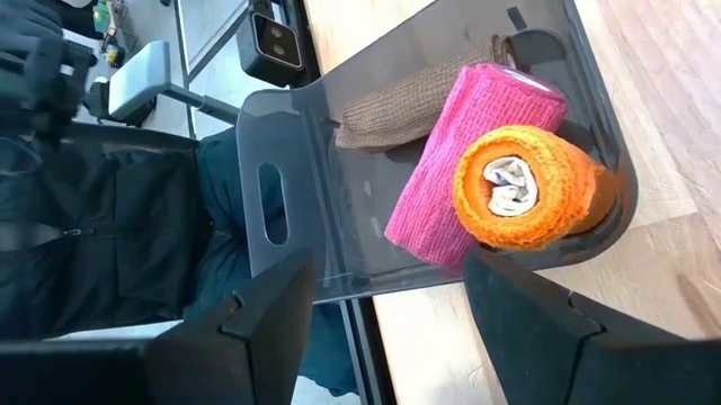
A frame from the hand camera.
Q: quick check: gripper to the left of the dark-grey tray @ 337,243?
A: no
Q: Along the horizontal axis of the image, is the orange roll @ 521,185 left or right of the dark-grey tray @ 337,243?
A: right
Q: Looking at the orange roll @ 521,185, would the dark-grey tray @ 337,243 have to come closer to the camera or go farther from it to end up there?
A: closer
